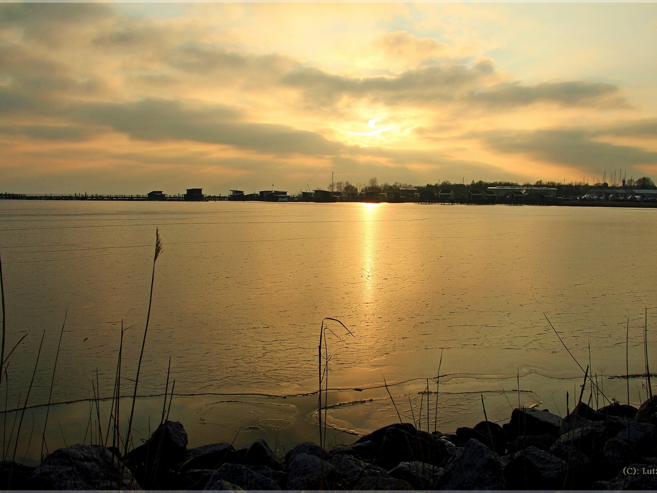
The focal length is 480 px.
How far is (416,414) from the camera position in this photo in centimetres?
466

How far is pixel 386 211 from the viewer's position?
60.2m

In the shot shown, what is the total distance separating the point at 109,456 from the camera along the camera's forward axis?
3251mm

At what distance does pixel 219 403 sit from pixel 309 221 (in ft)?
95.6

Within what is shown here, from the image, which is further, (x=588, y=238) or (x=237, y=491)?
(x=588, y=238)

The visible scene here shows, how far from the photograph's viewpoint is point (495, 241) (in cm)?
1887

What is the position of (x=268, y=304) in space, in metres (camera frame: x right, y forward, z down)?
(-1.06, 8.45, 1.03)

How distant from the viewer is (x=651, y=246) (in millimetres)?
17481

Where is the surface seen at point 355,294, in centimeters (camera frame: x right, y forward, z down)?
(53, 922, 93)

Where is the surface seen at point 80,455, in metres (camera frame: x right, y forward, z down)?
(-1.57, 3.06, 1.32)

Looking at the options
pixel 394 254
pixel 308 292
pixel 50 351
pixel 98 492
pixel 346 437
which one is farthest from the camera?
pixel 394 254

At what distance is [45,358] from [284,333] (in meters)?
2.97

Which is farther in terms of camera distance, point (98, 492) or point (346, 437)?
point (346, 437)

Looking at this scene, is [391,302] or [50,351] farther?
[391,302]

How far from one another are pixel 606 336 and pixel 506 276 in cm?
450

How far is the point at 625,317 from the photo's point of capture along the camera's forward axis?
7.58 metres

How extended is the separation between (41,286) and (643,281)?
1276cm

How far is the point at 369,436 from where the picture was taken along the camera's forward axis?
404 cm

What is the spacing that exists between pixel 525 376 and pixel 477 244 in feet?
42.0

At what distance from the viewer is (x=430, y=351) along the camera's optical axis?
623cm

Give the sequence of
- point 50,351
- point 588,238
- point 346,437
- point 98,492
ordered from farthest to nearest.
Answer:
point 588,238 → point 50,351 → point 346,437 → point 98,492

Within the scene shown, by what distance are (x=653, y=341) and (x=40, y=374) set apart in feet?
25.5

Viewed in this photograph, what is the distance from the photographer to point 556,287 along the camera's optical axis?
990 centimetres
